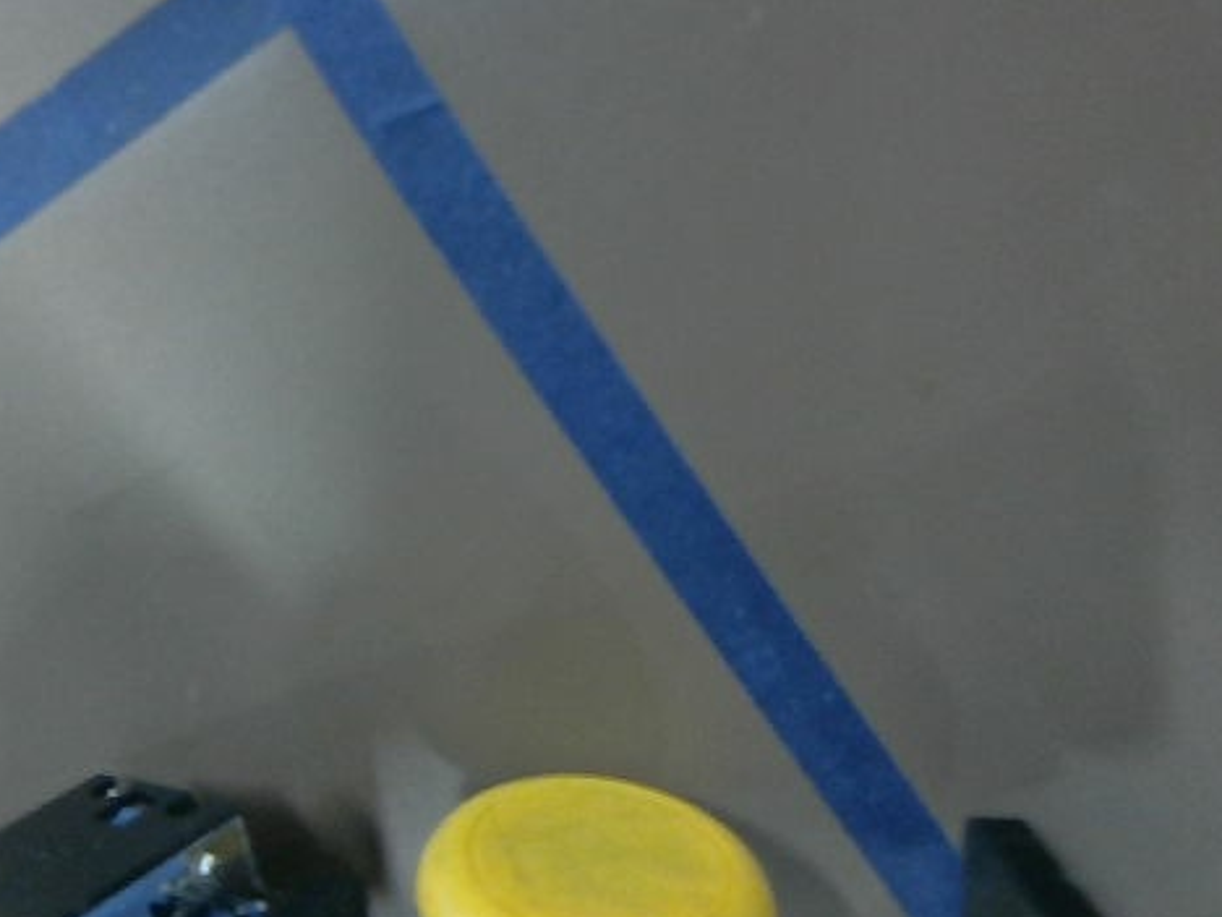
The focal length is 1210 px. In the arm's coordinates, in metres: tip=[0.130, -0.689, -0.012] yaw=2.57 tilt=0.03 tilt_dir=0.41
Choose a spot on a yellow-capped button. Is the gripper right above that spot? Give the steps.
Yellow-capped button: at (591, 900)
Going straight down, the gripper lands at: (644, 870)
Gap right in the picture ≈ -0.007 m
Gap up in the picture ≈ 0.012 m, after correcting for the viewing angle (in raw pixels, the point is below the landing spot)
Picture right, in the arm's axes = (cos(yaw), sin(yaw)) = (cos(2.57), sin(2.57)) = (-0.841, 0.541)
Picture up, in the arm's axes = (-sin(yaw), cos(yaw)) = (-0.541, -0.841)
Move = gap right * picture right + gap up * picture up = -0.007 * (-0.841, 0.541) + 0.012 * (-0.541, -0.841) = (-0.001, -0.014) m
Target = tip + move = (0.130, -0.689) + (-0.001, -0.014) = (0.129, -0.703) m
Length of the move = sqrt((-0.001)^2 + (-0.014)^2) = 0.014 m
Lined up (within 0.02 m)? 0.014 < 0.02, so yes
